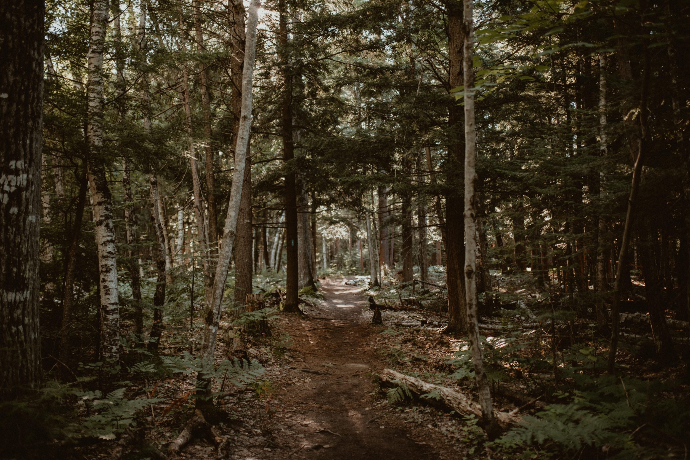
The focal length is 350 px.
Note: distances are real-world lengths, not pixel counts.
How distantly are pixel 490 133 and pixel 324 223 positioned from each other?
66.6 feet

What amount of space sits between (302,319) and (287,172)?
225 inches

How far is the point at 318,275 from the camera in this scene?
124ft

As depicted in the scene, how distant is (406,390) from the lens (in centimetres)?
621

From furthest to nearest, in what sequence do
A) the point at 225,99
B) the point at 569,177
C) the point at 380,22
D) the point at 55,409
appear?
the point at 225,99 > the point at 380,22 > the point at 569,177 > the point at 55,409

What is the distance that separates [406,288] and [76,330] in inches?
612

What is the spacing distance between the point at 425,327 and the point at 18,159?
10.7 meters

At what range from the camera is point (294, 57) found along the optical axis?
11312 millimetres

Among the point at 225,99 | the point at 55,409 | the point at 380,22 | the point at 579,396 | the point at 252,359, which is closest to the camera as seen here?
the point at 55,409

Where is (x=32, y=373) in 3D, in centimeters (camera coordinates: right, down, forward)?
(-306, 141, 347)

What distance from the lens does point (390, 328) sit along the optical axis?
11.6m

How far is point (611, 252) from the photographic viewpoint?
6727 millimetres

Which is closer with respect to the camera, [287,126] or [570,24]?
[570,24]

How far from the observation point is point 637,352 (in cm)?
544

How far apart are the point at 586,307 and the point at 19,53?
421 inches

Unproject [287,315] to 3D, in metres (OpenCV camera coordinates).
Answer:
(-2.23, 3.31, 13.66)

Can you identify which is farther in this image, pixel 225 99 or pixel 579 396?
pixel 225 99

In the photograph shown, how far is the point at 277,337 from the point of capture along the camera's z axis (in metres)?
10.3

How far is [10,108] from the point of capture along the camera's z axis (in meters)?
3.40

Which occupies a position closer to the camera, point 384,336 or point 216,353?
point 216,353

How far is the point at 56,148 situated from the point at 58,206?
3.72 feet

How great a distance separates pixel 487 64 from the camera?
1211 cm

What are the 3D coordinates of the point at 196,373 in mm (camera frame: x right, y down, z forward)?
(-3053, 2948, 7270)
